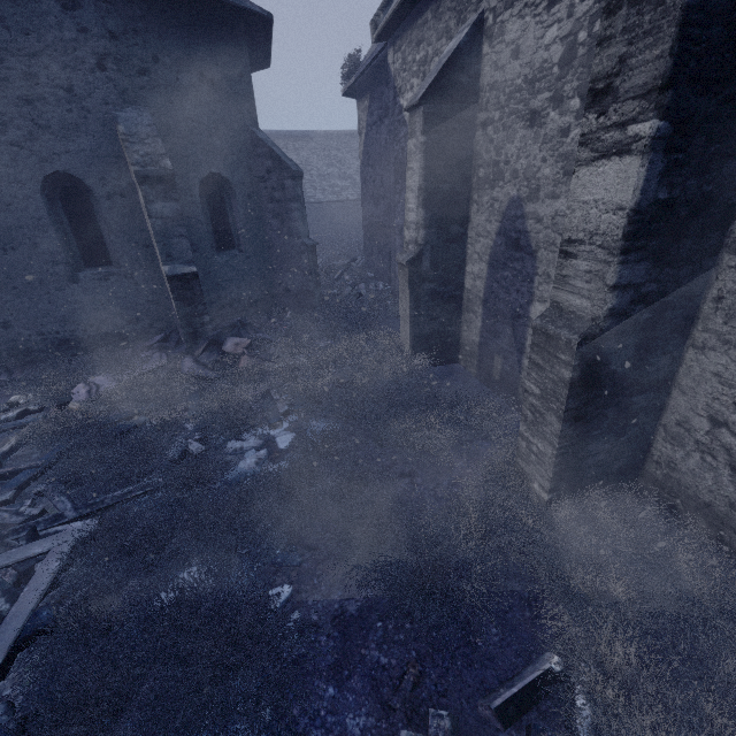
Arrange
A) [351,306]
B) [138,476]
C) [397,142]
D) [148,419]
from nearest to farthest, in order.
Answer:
1. [138,476]
2. [148,419]
3. [397,142]
4. [351,306]

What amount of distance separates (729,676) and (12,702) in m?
5.32

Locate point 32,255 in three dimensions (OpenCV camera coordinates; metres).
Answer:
(-7.09, -2.37, 7.79)

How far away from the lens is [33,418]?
655 centimetres

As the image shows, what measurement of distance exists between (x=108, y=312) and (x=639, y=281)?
10.00 m

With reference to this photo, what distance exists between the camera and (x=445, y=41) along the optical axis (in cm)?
670

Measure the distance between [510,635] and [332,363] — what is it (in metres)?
5.24

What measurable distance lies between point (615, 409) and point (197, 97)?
33.2 feet

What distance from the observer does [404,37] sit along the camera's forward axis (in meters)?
8.32

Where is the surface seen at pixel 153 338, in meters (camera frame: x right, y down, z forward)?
(-5.10, -0.70, 8.76)

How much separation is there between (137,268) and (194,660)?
26.6 ft

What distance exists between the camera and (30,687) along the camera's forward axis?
2918 mm

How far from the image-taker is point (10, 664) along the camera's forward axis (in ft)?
10.0

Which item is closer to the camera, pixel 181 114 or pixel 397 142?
pixel 181 114

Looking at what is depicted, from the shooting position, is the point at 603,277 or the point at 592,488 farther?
the point at 592,488

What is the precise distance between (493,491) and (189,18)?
10.8 m

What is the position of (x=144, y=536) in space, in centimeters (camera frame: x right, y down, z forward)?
(-236, 177, 388)

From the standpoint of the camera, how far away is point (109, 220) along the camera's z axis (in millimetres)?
7875

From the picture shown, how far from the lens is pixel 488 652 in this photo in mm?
3080

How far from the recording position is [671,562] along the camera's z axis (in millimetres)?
3383

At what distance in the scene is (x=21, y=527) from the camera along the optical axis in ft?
13.9

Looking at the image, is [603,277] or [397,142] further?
[397,142]

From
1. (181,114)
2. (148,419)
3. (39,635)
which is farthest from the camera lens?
(181,114)
